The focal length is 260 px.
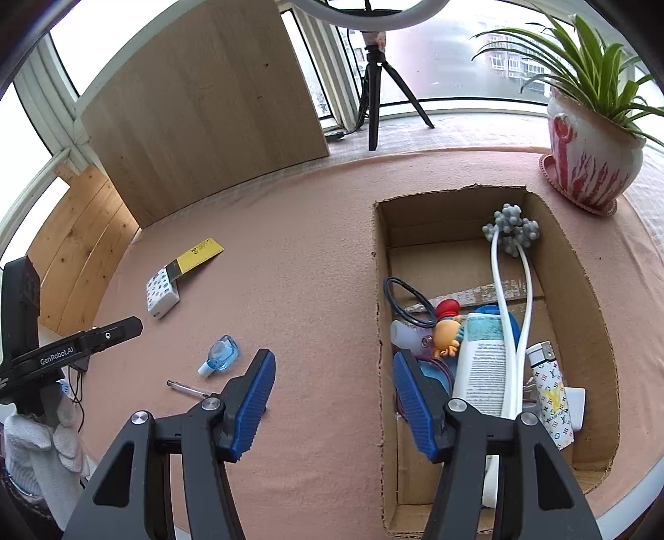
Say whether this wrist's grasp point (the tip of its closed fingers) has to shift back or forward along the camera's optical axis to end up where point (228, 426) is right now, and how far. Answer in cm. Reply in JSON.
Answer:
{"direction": "back", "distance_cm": 6.2}

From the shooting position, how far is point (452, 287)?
218mm

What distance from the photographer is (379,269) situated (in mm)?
187

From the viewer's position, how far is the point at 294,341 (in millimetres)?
244

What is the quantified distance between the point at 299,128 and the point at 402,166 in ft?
0.644

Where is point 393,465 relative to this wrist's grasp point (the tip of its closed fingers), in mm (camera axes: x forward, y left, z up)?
(8, -39, -80)

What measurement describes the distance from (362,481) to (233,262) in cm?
30.5

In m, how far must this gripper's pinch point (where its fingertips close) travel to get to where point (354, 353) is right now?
0.095

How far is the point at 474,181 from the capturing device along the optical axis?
0.949ft

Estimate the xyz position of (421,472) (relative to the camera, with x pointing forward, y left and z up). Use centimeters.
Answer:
(14.5, -6.5, -13.6)

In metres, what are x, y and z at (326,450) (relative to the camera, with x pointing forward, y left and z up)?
(0.181, 0.005, -0.132)

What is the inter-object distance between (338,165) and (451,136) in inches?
8.72

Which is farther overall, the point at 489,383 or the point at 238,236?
the point at 238,236

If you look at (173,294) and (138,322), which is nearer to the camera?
(138,322)

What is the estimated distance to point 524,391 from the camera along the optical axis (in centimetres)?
14.6

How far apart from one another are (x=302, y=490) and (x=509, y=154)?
519mm

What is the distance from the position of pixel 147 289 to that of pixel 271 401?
28.8 centimetres

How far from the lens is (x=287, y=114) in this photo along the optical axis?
0.366 m

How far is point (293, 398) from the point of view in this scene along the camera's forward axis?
0.697 feet

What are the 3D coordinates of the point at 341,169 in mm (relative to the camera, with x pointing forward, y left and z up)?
(378, -13, 189)

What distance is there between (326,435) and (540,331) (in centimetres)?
20.8

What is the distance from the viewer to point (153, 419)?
0.063 meters

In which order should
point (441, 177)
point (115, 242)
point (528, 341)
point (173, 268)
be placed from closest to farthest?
point (528, 341) < point (441, 177) < point (173, 268) < point (115, 242)

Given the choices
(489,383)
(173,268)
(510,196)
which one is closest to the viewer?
(489,383)

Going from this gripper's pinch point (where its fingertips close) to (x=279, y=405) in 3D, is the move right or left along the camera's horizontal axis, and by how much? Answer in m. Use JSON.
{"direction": "left", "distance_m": 0.050}

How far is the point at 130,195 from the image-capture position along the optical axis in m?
0.475

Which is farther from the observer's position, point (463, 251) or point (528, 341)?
point (463, 251)
